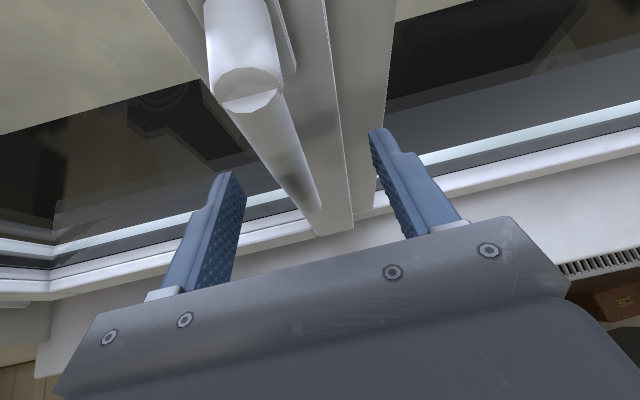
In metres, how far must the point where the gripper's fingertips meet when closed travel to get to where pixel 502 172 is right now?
0.42

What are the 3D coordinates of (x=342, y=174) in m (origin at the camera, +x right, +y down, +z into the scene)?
(0.020, -0.023, 0.255)

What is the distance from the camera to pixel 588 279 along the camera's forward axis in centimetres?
129.9

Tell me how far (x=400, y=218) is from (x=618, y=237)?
55.3cm

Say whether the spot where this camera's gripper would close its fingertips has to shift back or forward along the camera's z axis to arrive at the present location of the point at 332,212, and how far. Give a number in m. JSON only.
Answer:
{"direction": "forward", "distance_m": 0.203}

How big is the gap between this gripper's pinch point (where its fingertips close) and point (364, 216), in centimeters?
35.3

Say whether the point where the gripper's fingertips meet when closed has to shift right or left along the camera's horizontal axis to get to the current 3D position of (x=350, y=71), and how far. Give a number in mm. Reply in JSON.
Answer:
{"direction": "right", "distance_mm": 27}

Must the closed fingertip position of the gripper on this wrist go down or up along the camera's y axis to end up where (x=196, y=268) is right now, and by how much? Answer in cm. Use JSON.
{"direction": "down", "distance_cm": 4.2}

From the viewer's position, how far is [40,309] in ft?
1.71

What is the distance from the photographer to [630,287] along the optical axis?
3.286ft

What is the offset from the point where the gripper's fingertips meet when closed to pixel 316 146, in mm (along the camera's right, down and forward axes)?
(6, -20, 47)

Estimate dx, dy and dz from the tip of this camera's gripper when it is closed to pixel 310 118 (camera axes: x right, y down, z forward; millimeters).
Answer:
(3, -31, 16)

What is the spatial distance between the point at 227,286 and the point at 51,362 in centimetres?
69.2

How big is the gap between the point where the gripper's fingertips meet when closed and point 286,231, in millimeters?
278

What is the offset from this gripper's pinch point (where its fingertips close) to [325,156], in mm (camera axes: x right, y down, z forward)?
(13, -15, 64)

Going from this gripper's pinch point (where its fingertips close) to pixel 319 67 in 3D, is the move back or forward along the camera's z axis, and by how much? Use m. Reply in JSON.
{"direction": "back", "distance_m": 0.019}

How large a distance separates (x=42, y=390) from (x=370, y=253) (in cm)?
229.0

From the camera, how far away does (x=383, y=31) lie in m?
0.15

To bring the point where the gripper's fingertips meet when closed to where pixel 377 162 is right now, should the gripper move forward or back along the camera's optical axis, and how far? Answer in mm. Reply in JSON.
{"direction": "back", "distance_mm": 24}

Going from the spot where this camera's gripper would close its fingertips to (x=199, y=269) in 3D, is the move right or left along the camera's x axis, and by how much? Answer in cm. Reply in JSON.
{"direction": "left", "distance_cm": 3.4}
